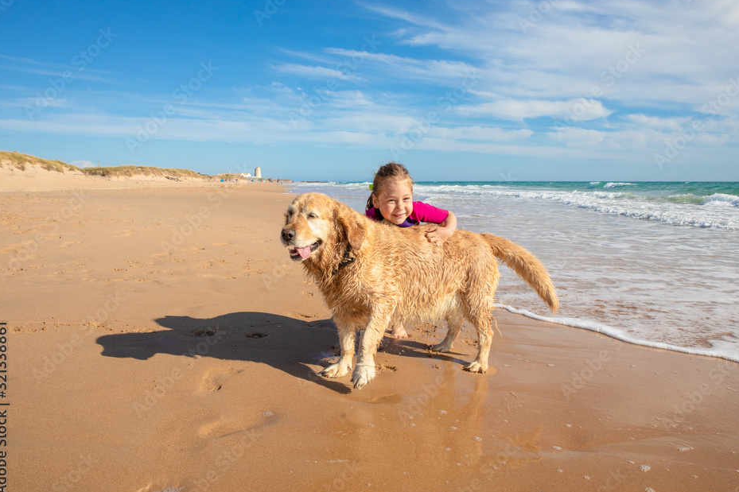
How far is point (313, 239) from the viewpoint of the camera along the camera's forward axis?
3.52 m

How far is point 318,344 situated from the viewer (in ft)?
14.6

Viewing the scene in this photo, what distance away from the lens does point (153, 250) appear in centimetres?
753

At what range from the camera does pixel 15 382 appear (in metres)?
3.11

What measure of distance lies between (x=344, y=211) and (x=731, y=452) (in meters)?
3.19

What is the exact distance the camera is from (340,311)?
12.5ft

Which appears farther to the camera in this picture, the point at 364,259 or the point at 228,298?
the point at 228,298

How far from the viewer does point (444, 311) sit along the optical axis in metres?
4.24

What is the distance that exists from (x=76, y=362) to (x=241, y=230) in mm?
7263

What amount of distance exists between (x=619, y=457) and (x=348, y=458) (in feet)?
5.52

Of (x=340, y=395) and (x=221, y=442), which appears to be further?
(x=340, y=395)

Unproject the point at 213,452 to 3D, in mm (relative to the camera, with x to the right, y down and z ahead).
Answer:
(-919, 1222, 2477)

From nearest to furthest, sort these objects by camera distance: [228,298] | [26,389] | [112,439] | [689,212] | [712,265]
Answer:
[112,439], [26,389], [228,298], [712,265], [689,212]

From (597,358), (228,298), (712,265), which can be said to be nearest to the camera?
(597,358)

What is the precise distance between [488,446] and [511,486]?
39cm

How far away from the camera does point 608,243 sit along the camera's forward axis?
402 inches

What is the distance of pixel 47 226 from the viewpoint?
8985 mm

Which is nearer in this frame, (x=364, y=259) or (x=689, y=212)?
(x=364, y=259)

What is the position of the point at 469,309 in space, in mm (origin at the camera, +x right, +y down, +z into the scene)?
(1017, 645, 4156)

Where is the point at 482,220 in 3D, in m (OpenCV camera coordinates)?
(4.17, -0.93, 15.06)

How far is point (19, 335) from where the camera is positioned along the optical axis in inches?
154

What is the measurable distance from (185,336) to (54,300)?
72.5 inches

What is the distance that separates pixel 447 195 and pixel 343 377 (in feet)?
100
